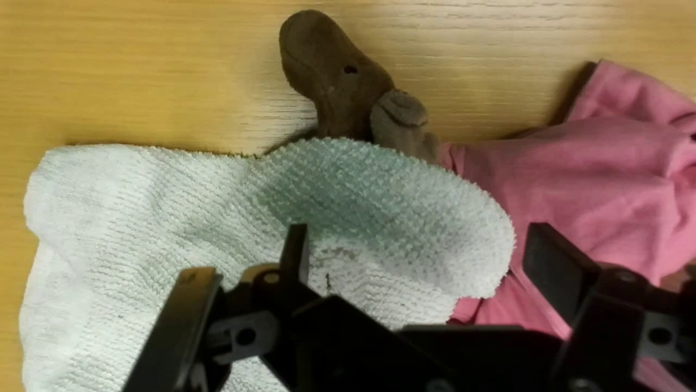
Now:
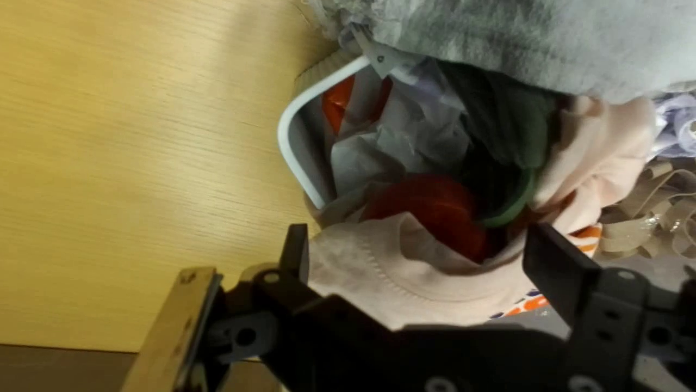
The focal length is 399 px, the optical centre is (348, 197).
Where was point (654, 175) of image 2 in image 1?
out of view
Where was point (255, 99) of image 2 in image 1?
out of view
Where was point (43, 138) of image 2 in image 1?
out of view
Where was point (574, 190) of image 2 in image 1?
out of view
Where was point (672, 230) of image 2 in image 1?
out of view
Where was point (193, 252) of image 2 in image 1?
out of view
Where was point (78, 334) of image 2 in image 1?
out of view
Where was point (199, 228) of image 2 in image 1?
out of view
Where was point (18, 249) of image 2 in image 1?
out of view
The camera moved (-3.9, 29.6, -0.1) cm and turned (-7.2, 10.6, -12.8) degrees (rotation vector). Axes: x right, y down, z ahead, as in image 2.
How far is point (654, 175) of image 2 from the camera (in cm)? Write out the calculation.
Same point in image 1: out of view, so can't triangulate
Estimated depth ~ 28.3 cm
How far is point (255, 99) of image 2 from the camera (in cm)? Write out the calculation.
Same point in image 1: out of view, so can't triangulate
Estimated depth ~ 35.6 cm
